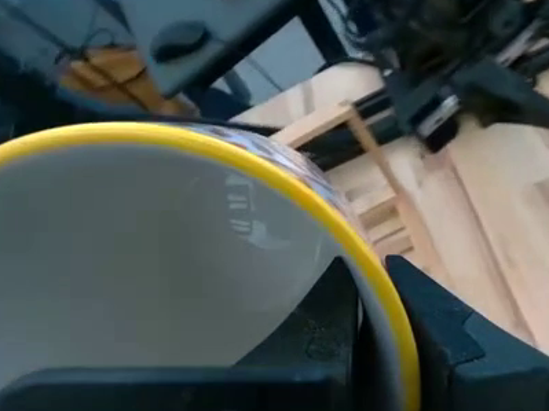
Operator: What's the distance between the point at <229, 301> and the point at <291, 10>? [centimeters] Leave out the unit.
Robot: 74
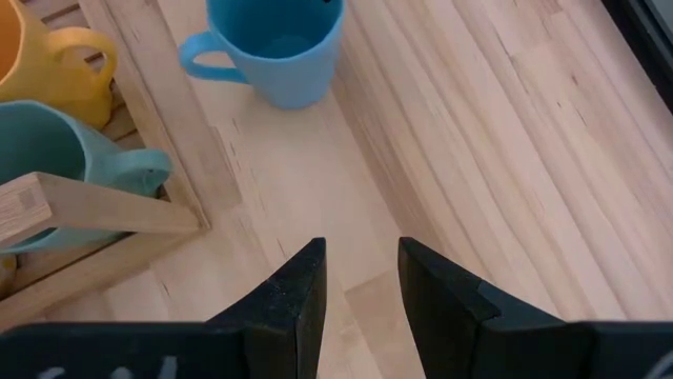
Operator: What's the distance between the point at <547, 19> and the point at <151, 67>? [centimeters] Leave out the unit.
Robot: 37
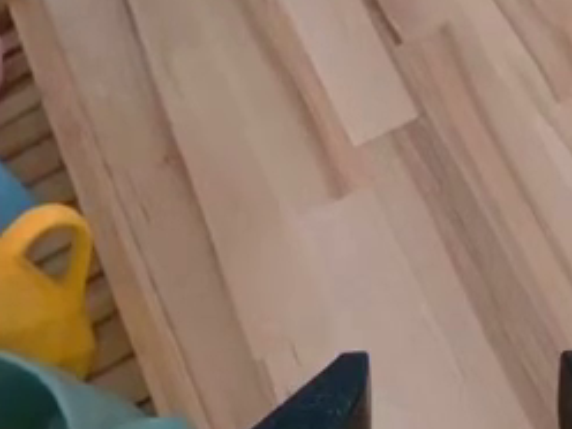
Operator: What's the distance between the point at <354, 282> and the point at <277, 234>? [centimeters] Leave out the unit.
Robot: 5
